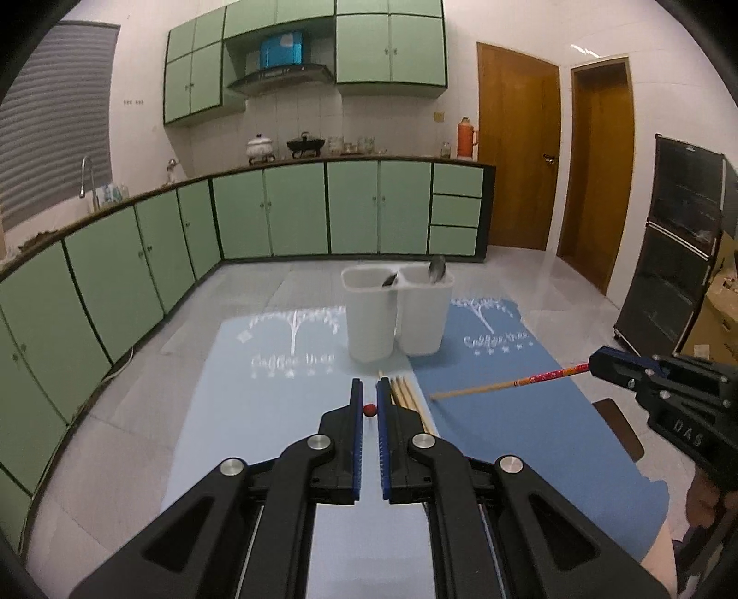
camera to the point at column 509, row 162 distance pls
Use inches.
I'd say 82.2 in.
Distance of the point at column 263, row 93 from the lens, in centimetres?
It's about 178.6 cm away.
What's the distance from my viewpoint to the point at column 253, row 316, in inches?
Roughly 20.3 in.
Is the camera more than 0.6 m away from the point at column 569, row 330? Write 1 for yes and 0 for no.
1
